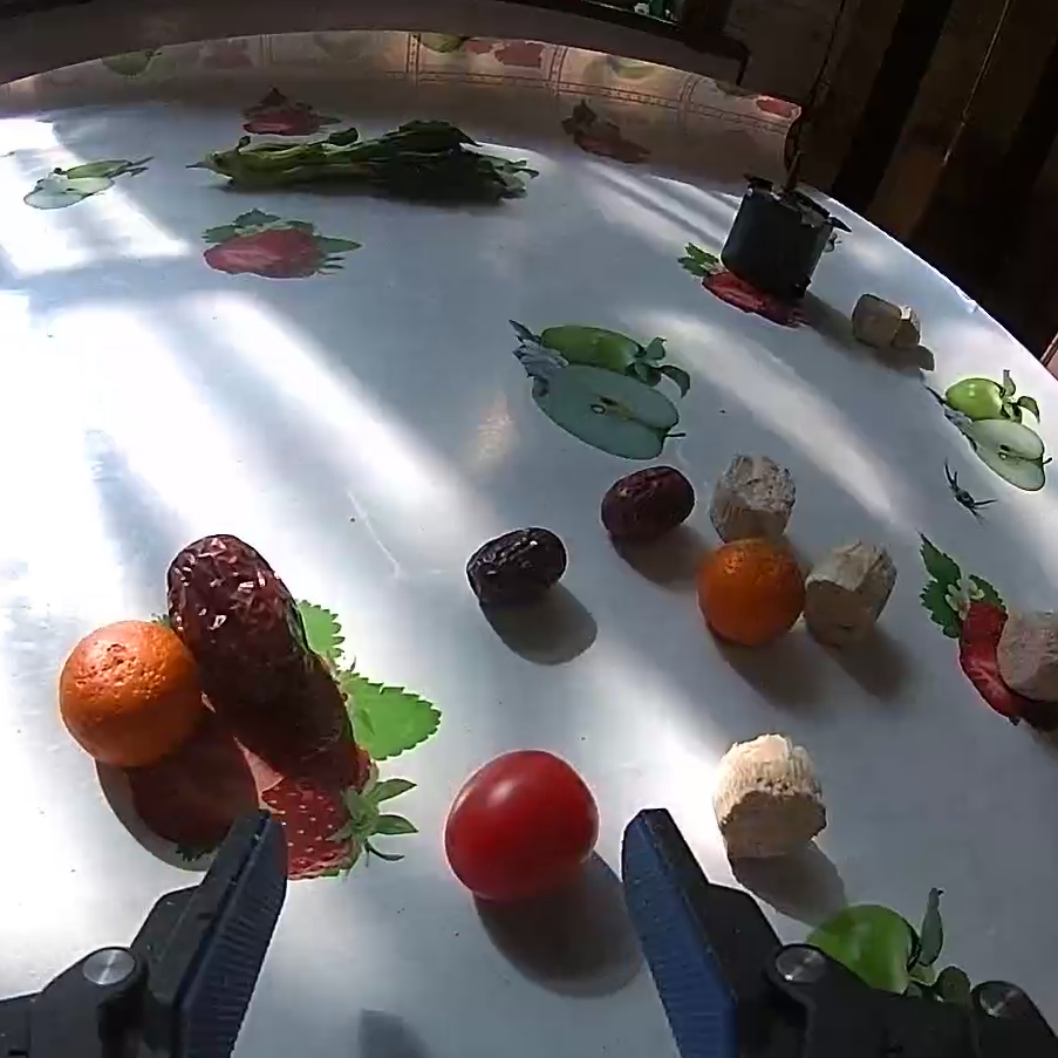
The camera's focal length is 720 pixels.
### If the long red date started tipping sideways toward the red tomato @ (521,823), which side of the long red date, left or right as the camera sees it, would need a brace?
Right

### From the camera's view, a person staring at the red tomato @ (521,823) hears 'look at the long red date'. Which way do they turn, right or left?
Left

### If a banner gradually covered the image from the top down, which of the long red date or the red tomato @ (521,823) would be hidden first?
The long red date

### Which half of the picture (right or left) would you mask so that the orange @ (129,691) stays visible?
Right

